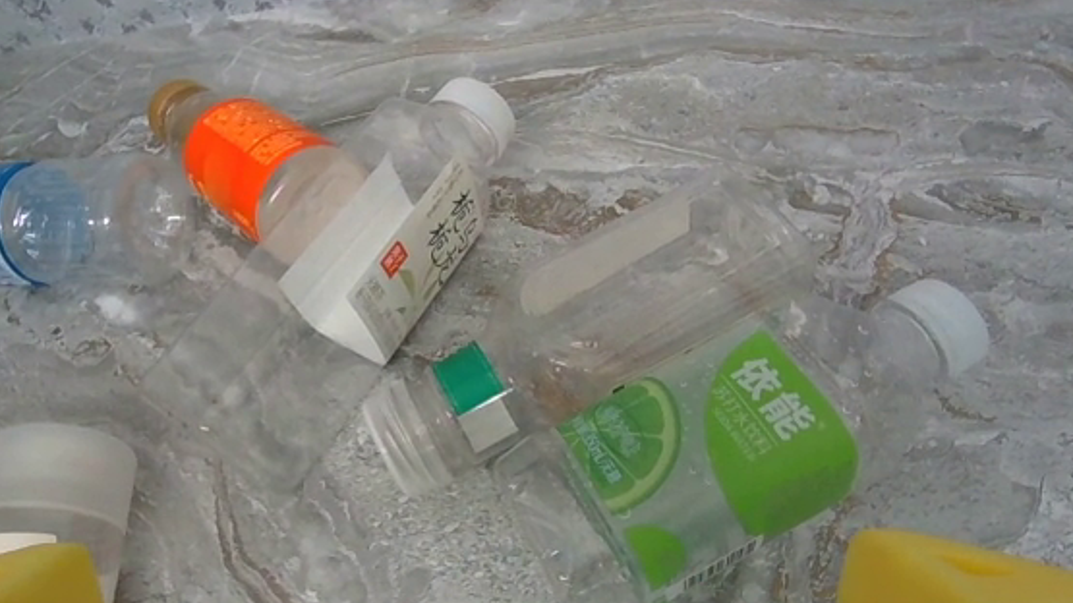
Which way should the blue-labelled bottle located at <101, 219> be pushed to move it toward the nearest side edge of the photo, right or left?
left
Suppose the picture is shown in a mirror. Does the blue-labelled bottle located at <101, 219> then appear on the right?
yes
